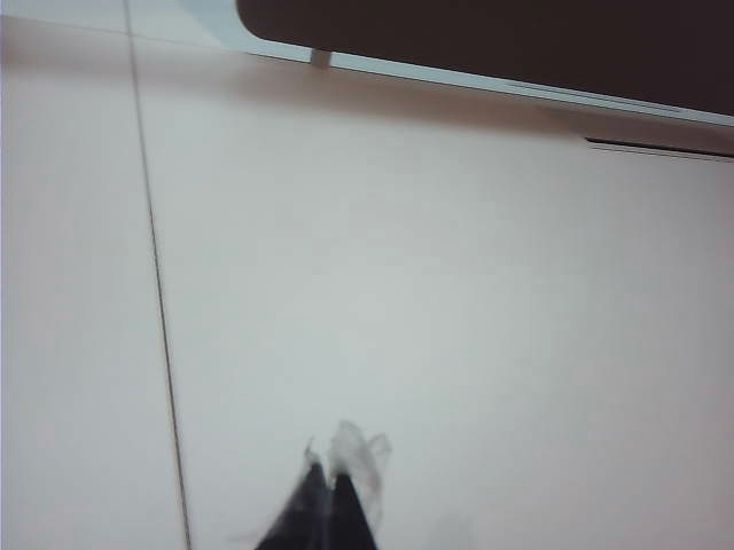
Of the point at (432, 316) and the point at (82, 309), the camera is farther from the point at (432, 316).
The distance of the point at (1, 203) from the point at (279, 387) is about 0.19 m.
In this photo, of the point at (279, 387) and the point at (626, 41), the one closer to the camera is the point at (279, 387).
Looking through the camera, the point at (671, 86) is about 0.81 m away.
Measured from the camera, the point at (610, 100) is 0.81 m away.
The distance separating the point at (82, 309) and the point at (610, 100) is roughly 0.81 m.
